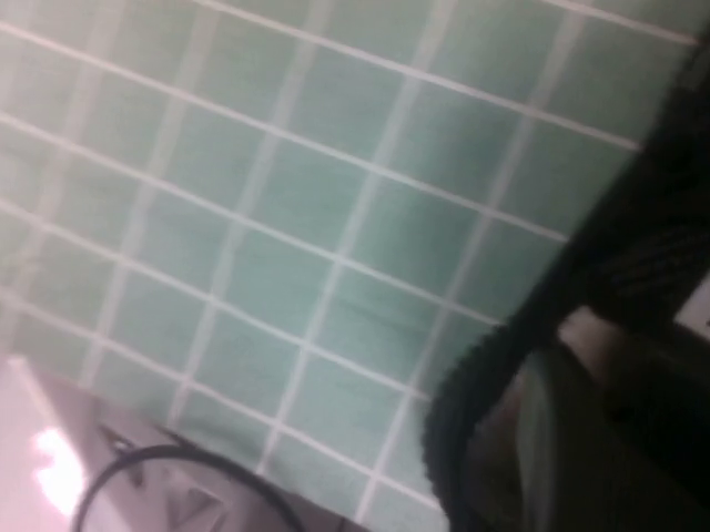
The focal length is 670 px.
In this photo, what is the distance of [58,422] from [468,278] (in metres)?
0.232

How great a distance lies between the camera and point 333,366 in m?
0.283

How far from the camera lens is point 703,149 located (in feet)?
0.777

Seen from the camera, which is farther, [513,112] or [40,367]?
[40,367]

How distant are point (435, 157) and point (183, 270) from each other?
121 mm

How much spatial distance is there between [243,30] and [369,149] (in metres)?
0.078

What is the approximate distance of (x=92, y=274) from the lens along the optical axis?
31.3cm

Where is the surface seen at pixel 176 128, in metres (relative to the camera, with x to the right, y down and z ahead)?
(-0.076, -0.066, 0.293)

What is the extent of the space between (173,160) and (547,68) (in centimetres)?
15.9

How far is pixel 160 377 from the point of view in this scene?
0.308m

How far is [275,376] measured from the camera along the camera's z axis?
0.291 meters

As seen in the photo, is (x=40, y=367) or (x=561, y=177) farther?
(x=40, y=367)

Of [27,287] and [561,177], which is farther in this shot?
[27,287]

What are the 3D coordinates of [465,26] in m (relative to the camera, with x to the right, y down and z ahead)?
(0.044, -0.100, 0.266)

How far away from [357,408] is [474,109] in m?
0.130

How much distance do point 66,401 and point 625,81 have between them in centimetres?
29.6

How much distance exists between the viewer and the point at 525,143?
26.1cm

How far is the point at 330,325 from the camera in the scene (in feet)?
0.922

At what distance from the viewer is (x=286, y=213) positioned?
282mm

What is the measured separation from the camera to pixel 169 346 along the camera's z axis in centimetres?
30.5

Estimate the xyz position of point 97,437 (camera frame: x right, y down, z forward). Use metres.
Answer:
(-0.131, 0.081, 0.348)
